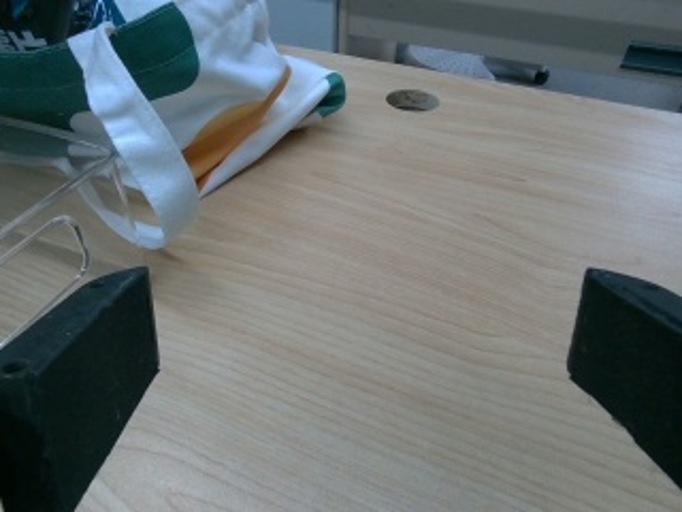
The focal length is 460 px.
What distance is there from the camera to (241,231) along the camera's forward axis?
282mm

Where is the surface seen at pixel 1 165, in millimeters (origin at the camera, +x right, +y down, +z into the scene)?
(-249, -67, 327)

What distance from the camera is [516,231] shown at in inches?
11.50

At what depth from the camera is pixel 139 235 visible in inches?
9.52

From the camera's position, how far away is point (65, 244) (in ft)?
0.87

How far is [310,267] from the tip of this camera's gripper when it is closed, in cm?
14.9

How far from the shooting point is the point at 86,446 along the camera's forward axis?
2.75 inches

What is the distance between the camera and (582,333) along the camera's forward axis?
92mm

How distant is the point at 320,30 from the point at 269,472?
149.2cm

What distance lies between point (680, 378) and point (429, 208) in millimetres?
242

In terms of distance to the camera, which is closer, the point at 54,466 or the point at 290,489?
the point at 54,466

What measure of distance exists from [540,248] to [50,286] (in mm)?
278

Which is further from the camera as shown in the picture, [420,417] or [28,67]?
[28,67]

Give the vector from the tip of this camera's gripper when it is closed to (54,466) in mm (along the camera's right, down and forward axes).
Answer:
(-43, 23, -51)

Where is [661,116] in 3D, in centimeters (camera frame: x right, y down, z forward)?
(28.7, -12.5, 42.5)

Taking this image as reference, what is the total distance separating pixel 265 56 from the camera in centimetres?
31.3

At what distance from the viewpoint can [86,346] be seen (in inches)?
2.73

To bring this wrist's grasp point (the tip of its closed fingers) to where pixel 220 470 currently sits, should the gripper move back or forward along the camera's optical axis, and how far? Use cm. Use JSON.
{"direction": "forward", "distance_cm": 6.1}

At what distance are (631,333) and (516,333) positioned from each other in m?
0.16

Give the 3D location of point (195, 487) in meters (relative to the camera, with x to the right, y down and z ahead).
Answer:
(-0.054, 0.085, 0.168)

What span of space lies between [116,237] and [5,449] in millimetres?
234

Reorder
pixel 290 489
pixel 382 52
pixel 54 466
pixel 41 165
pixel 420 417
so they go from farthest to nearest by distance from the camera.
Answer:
1. pixel 382 52
2. pixel 41 165
3. pixel 420 417
4. pixel 290 489
5. pixel 54 466

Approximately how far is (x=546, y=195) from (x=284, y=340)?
21.4cm

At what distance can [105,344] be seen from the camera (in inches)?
2.96

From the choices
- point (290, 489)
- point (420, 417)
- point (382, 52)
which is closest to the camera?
point (290, 489)

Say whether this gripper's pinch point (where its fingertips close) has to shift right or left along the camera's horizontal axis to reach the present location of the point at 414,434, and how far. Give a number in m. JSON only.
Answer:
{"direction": "right", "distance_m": 0.026}
